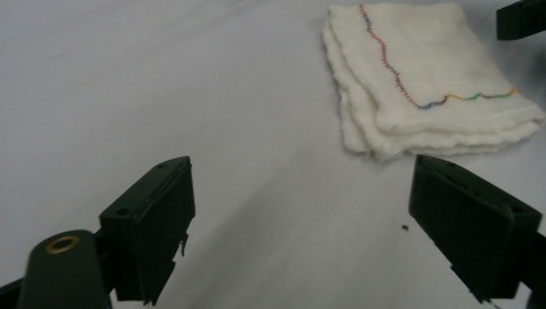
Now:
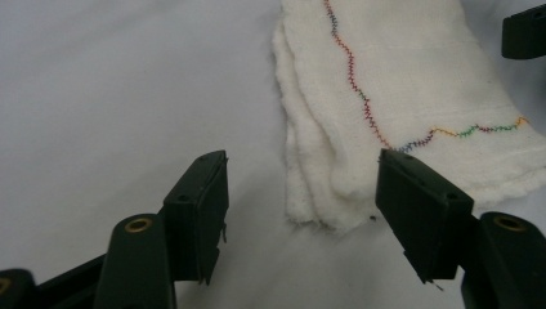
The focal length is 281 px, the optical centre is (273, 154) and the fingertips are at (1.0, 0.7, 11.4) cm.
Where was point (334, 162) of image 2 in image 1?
[378, 111]
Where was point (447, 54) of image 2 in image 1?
[455, 45]
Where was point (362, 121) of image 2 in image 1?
[395, 87]
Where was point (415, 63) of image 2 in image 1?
[431, 51]
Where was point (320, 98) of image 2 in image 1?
[363, 71]
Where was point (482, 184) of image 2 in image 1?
[485, 131]
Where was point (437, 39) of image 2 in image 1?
[446, 35]
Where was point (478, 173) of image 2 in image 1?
[482, 123]
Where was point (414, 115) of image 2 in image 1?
[432, 84]
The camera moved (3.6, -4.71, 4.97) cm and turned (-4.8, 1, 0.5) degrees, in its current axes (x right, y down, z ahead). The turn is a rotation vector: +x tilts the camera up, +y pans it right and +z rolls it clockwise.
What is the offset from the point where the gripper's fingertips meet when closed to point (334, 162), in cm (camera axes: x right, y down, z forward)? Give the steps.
In image 1: (378, 111)
Lens distortion: small
With the camera's turn undone = (378, 111) rotated by (4.8, -1, -0.5) degrees = (374, 86)
Parallax in y = 86 - 162 = -76 px
Pixels from centre = 86 - 154 = -68 px
Depth = (focal length * move down - pixels from centre * move ahead) / parallax = (281 * (-4.71) - (-68) * 4.97) / (-76) = (-1323.51 - (-337.96)) / (-76) = -985.55 / (-76) = 13.0 cm
Right of the camera = (x - centre x) * depth / focal length = (334 - 273) * 13.0 / 281 = 2.8 cm
Down from the camera = (y - centre y) * depth / focal length = (162 - 154) * 13.0 / 281 = 0.4 cm
Offset = (right, down, depth) - fingertips = (2.8, 0.4, 13.0) - (1.0, 0.7, 11.4) = (1.8, -0.3, 1.6) cm
Would the fingertips close on that exact spot? no
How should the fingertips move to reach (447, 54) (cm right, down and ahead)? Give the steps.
In image 1: (455, 45)
Lens distortion: small
With the camera's turn undone = (455, 45) rotated by (4.8, -1, -0.5) degrees = (454, 17)
Parallax in y = 17 - 54 = -37 px
Pixels from centre = 17 - 154 = -137 px
Depth = (focal length * move down - pixels from centre * move ahead) / parallax = (281 * (-4.71) - (-137) * 4.97) / (-37) = (-1323.51 - (-680.89)) / (-37) = -642.62 / (-37) = 17.4 cm
Right of the camera ~ 11.0 cm
Down from the camera ~ -6.2 cm
Offset = (right, down, depth) - fingertips = (11.0, -6.2, 17.4) - (1.0, 0.7, 11.4) = (10.0, -6.9, 6.0) cm
Would the fingertips close on that exact spot? no
